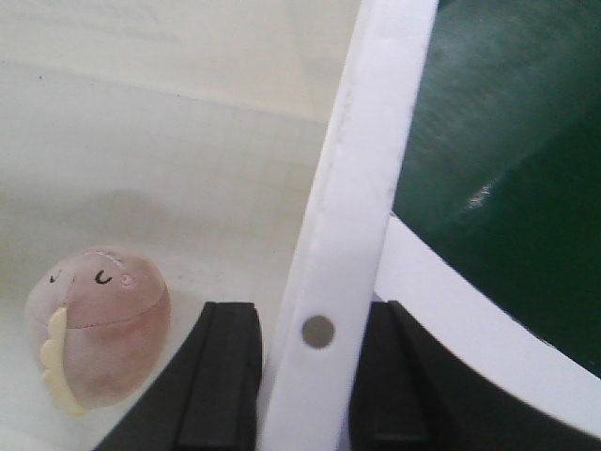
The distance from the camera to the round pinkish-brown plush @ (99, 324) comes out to 0.247 m.
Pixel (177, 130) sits 0.358 m from the camera.
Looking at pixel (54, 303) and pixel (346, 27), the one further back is pixel (54, 303).
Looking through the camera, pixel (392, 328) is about 0.096 m away.
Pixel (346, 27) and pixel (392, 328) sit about 0.156 m from each other.
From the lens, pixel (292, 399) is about 0.078 m away.
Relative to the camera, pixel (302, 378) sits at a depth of 0.079 m.
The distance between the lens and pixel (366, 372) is 0.085 m.
